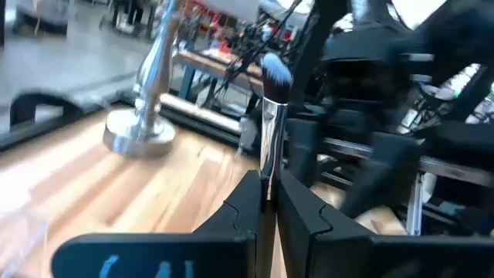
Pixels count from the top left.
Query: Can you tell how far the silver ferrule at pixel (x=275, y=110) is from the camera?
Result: About 8.9 centimetres
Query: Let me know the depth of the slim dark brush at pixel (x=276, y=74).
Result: About 8.5 centimetres
